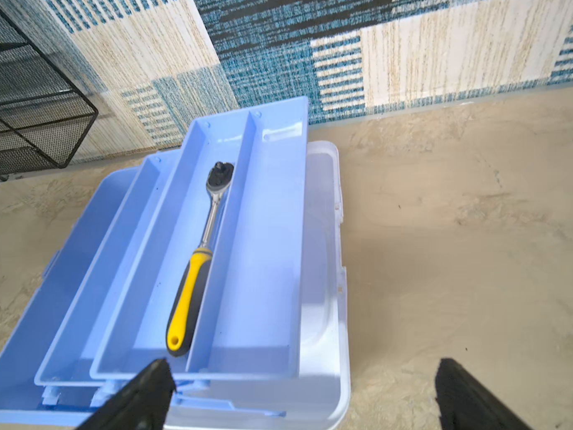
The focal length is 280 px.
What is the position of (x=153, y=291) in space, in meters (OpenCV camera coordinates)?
(-0.097, 0.053, 0.214)

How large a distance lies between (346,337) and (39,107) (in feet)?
2.082

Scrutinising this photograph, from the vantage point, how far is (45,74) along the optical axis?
1.620 ft

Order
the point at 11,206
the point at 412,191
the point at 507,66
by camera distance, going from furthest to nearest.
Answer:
the point at 11,206, the point at 507,66, the point at 412,191

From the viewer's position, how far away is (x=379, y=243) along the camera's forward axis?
303mm

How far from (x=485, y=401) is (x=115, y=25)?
1.818 feet

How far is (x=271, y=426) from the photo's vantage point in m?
0.190

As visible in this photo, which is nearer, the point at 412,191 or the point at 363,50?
the point at 412,191

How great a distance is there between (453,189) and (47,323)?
46.5 cm

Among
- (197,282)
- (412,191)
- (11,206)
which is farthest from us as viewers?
(11,206)

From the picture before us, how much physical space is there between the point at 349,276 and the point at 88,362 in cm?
24.0

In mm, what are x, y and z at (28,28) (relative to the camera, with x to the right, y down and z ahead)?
(-384, -260, 449)

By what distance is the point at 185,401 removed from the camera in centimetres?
18.5

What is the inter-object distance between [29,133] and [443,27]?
0.728 m

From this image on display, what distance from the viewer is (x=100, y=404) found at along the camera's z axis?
8.56 inches

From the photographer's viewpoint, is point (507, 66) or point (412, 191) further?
point (507, 66)

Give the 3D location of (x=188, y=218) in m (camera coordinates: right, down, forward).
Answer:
(-0.083, 0.003, 0.247)

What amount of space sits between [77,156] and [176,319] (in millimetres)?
617

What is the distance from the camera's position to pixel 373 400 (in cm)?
22.6

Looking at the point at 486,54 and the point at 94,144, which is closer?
the point at 486,54

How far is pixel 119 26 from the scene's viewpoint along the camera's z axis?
0.426 m

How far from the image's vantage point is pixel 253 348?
0.169 m

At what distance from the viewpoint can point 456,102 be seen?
41.0 cm
